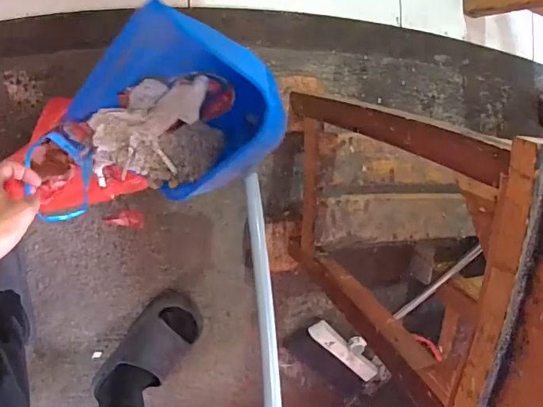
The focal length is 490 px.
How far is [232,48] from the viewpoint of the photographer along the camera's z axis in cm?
54.1

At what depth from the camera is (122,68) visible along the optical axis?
537 mm

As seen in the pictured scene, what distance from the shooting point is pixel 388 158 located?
79.1cm

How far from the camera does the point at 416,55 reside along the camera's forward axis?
3.065 ft

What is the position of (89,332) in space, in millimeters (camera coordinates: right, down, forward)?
(-350, 248, 864)

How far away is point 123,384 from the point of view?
79.0 centimetres

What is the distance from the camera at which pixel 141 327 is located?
2.844ft

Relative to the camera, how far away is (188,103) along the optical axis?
0.59m

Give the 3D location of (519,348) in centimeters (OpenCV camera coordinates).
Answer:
(21.9, 10.8, 36.2)

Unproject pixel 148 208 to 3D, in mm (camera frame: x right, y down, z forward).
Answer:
(-220, 7, 852)

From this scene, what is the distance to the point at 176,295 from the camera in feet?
2.85

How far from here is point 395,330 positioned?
1.936 feet
